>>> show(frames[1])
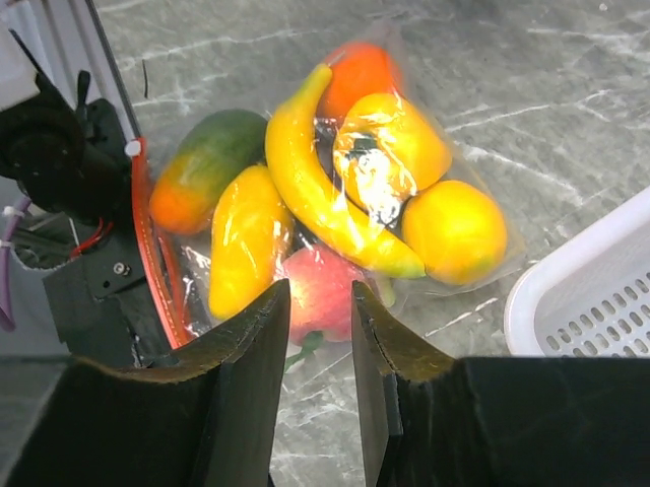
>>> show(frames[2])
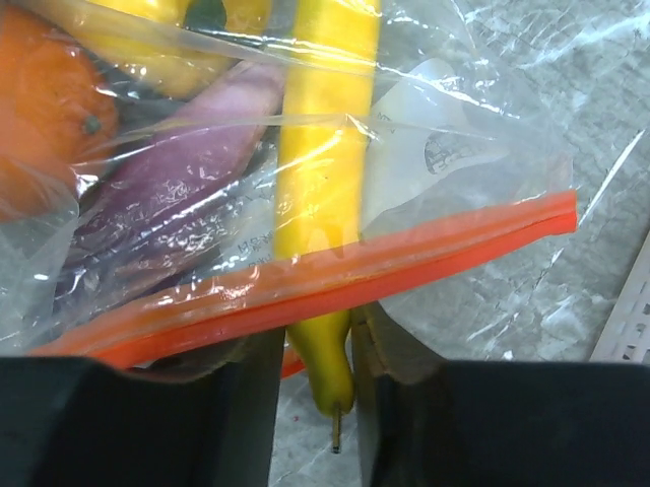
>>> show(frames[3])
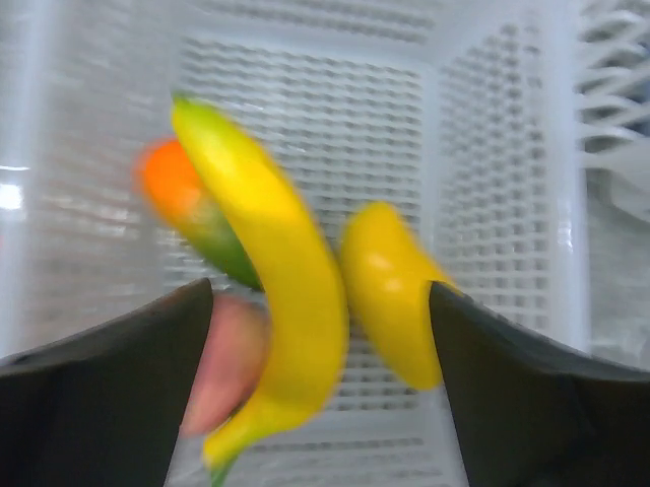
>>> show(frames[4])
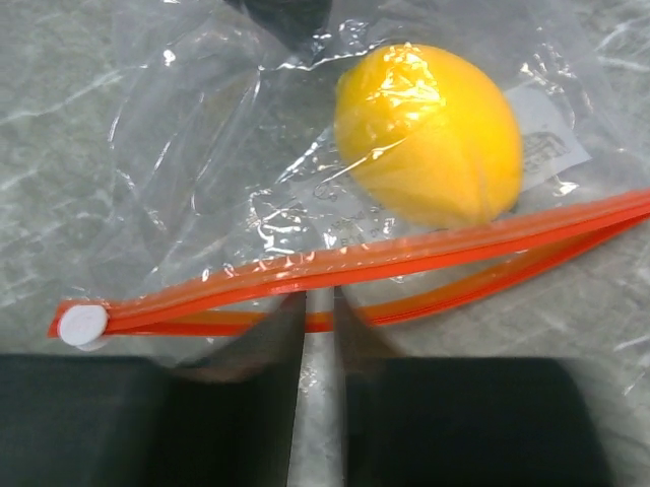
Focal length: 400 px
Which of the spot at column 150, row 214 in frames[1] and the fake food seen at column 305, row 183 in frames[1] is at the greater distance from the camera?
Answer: The spot at column 150, row 214 in frames[1]
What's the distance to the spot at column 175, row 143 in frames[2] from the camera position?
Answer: About 16.5cm
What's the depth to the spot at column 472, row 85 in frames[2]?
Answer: About 19.8cm
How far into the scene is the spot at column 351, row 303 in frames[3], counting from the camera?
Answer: About 23.9cm
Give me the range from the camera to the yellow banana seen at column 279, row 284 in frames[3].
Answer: About 19.7cm
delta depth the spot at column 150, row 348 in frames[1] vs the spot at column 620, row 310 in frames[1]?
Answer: About 4.5cm
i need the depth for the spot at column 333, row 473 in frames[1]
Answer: About 29.1cm
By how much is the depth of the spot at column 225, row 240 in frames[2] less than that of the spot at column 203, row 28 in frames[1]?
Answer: 25.0cm
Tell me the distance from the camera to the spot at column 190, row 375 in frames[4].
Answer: About 4.1cm
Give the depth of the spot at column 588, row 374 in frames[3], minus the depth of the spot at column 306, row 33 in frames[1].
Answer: -33.1cm
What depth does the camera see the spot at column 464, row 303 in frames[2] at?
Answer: About 19.7cm
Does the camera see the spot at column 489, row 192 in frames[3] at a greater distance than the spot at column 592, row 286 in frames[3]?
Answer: No
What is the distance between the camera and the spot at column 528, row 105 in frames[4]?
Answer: About 20.2cm
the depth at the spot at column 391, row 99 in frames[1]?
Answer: About 26.8cm
